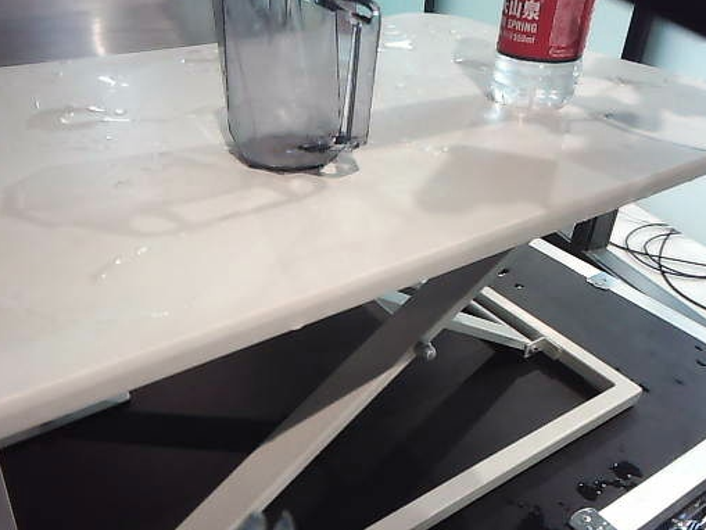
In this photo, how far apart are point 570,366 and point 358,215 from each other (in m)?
0.482

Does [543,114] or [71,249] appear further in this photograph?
[543,114]

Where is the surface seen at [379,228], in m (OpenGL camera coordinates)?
(0.014, 0.019, -0.332)

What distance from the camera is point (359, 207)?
0.352 meters

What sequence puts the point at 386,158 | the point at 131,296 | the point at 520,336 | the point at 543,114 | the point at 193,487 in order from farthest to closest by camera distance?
the point at 520,336 → the point at 193,487 → the point at 543,114 → the point at 386,158 → the point at 131,296

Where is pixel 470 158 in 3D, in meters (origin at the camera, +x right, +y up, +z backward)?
(0.077, 0.069, -0.419)

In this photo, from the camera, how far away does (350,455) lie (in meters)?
0.611

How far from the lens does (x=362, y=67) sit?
0.357 m

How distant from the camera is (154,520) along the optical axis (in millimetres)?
539

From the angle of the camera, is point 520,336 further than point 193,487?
Yes

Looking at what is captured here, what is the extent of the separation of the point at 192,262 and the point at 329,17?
0.153 meters

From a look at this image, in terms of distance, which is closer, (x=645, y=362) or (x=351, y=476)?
(x=351, y=476)

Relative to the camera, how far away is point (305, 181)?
1.240 ft

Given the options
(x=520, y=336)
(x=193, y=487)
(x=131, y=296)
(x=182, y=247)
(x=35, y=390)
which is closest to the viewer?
(x=35, y=390)

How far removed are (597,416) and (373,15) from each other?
19.46 inches

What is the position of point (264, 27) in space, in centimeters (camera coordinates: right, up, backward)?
(-4.8, 12.8, -34.5)

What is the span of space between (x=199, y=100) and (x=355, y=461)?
359 millimetres

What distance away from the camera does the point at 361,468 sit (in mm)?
598

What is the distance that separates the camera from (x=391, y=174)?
0.394m

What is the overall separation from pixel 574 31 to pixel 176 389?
513 mm

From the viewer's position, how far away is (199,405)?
660mm

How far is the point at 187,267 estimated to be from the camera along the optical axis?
0.955 feet

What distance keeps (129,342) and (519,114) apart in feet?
1.199
